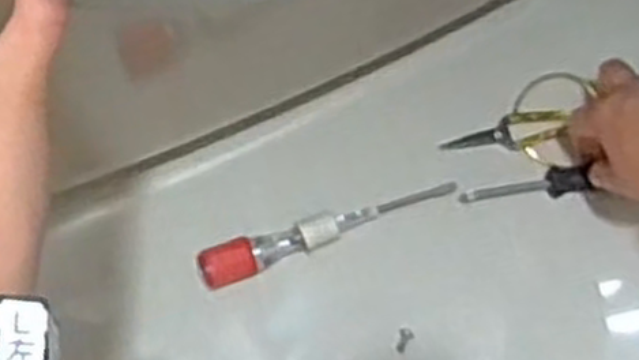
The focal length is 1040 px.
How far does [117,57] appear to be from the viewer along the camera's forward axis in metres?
0.670

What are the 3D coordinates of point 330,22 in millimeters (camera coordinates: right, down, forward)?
(6, -105, 702)

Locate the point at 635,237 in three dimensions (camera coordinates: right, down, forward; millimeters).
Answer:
(203, 38, 711)

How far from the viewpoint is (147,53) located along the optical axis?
0.678 metres

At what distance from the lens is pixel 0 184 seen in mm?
358

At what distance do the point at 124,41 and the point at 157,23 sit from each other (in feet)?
0.081

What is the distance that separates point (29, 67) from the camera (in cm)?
36.9

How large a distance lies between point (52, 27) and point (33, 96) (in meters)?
0.026

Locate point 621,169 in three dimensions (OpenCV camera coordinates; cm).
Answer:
(17.1, -0.6, 62.6)

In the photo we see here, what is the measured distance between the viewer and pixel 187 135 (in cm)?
69.3

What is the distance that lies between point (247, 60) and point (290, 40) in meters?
0.032

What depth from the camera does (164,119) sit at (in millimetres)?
687

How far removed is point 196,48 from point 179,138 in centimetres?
6.1

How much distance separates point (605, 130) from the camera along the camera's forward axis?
633 mm

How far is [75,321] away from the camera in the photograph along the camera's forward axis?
65.3cm

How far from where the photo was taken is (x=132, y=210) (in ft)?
2.218
